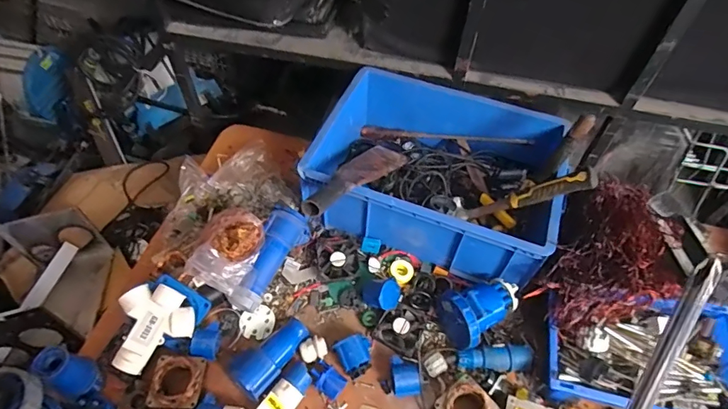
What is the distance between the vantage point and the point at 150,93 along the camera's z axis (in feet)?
5.003

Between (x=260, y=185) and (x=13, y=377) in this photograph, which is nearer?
(x=13, y=377)

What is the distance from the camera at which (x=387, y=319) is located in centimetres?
84.7

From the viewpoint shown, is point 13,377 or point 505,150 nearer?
point 13,377

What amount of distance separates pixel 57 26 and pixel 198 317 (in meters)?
1.839

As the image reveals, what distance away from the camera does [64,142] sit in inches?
73.67

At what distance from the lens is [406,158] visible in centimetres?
101.0

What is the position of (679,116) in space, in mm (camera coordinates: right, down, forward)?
(717, -200, 1009)

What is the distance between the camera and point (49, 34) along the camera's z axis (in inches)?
76.05

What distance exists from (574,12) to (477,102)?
0.263 m

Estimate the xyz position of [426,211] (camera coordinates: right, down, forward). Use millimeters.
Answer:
(113, 13, 802)

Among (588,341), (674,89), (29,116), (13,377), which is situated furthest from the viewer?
(29,116)

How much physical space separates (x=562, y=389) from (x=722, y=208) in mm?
823

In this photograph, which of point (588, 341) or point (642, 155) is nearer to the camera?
point (588, 341)

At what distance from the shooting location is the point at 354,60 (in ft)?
3.501

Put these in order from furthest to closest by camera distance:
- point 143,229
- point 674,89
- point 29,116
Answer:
point 29,116 → point 143,229 → point 674,89

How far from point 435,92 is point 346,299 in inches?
21.18

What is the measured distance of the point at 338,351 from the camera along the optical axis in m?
0.782

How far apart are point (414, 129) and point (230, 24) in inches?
20.44

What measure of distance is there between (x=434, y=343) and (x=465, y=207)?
296 millimetres

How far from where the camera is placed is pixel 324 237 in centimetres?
93.1

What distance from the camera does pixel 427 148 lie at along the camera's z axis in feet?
3.495

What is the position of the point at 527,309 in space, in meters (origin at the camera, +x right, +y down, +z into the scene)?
(0.324, 0.209, 0.879)
